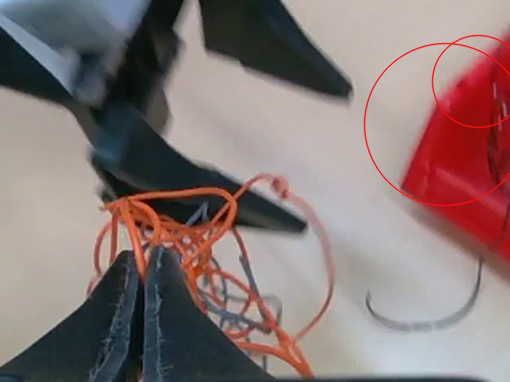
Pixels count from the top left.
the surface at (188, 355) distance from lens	8.3 cm
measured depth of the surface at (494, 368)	38.0 cm
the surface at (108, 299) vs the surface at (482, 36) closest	The surface at (108, 299)
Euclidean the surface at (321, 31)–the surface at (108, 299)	45.8 cm
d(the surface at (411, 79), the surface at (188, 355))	43.3 cm
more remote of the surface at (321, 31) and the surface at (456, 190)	The surface at (321, 31)
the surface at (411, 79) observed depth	48.5 cm
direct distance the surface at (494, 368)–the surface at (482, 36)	24.1 cm
